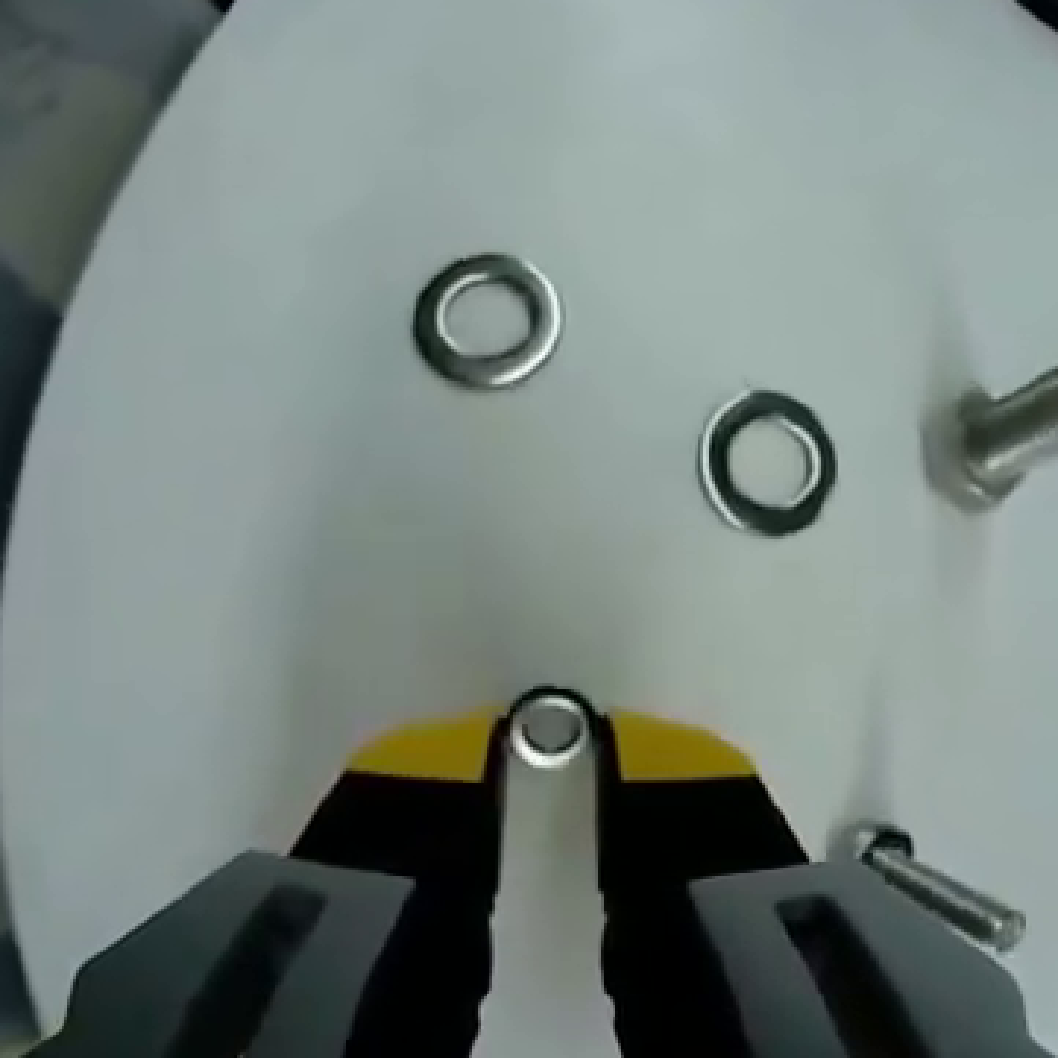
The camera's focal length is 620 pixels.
Question: From this photo, how wide is the small washer at (x=473, y=370)? Measure in centimetres. Just the number.
Answer: 3.5

